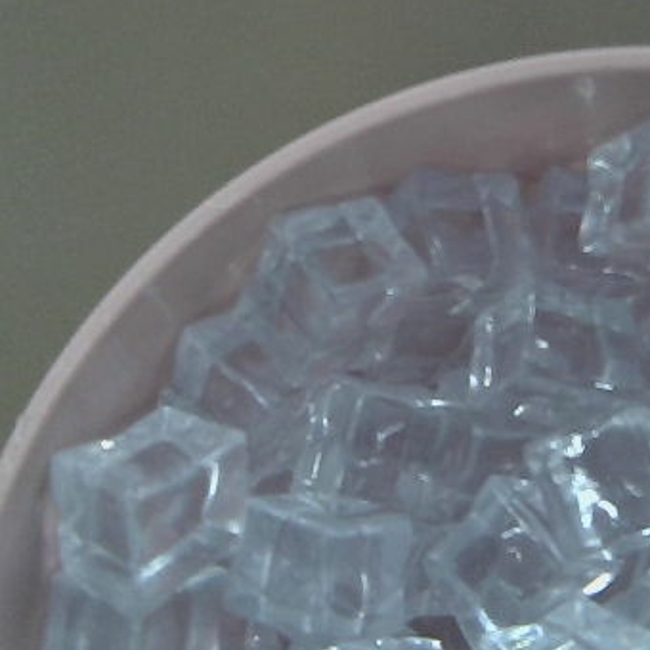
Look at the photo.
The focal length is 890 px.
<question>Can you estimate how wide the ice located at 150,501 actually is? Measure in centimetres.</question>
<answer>Close to 2.8 cm.</answer>
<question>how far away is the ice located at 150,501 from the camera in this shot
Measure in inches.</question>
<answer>Maybe 5.4 in.</answer>
